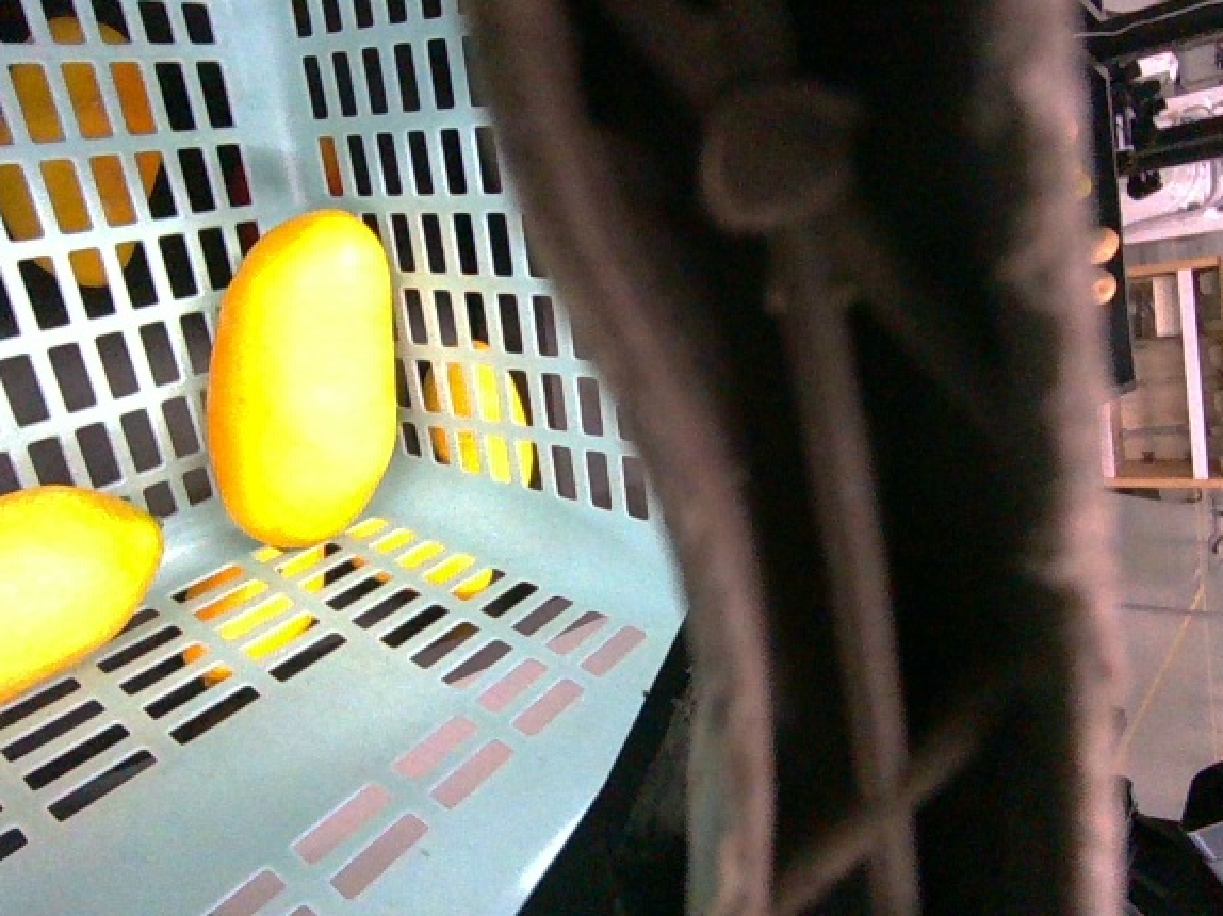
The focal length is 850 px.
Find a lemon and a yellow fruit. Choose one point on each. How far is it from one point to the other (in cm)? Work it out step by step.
Lemon: at (28, 79), depth ≈ 25.2 cm
Yellow fruit: at (303, 361), depth ≈ 28.5 cm
Gap in the image plane ≈ 10.7 cm
Depth gap = 28.5 - 25.2 = 3.3 cm
Total distance = sqrt(gap in the image plane^2 + depth gap^2) = sqrt(10.7^2 + 3.3^2) = 11.2 cm
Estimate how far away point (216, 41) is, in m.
0.297
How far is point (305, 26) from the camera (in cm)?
29.9
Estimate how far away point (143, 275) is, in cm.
29.3
